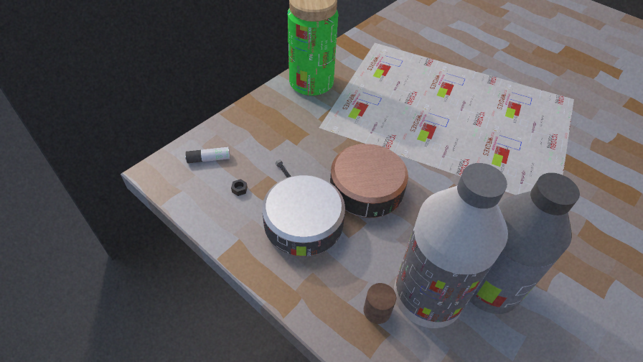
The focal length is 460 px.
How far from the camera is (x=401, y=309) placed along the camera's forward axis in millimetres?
430

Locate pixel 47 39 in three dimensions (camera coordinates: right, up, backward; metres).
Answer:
(-0.440, 0.226, -0.732)

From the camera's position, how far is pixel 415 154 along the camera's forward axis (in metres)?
0.562

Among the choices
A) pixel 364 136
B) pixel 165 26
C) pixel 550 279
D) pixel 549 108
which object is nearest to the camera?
pixel 550 279

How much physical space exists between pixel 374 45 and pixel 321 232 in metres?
0.376

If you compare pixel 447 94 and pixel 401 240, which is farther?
pixel 447 94

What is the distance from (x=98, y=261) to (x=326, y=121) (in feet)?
2.729

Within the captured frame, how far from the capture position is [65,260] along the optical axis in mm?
1138

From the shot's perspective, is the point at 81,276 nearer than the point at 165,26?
No

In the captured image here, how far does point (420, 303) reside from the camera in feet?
1.299

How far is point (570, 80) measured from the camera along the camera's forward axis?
66.7cm

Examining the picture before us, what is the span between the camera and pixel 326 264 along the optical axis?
18.18 inches

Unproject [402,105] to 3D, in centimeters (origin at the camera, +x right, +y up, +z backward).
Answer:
(10.9, 10.2, -61.8)

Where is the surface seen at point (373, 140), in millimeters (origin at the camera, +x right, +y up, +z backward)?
(66, 51, -575)

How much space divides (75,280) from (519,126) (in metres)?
1.041

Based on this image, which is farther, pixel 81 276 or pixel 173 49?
pixel 81 276

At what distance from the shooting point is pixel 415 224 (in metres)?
0.363

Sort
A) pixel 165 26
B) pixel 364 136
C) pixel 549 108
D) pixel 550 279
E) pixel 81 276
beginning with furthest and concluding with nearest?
1. pixel 81 276
2. pixel 165 26
3. pixel 549 108
4. pixel 364 136
5. pixel 550 279

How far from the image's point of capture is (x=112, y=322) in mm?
1042

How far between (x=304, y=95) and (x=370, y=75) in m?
0.105

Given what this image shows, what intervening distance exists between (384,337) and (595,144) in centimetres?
38.7

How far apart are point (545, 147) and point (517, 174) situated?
0.219 ft

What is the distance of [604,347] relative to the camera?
0.418 m
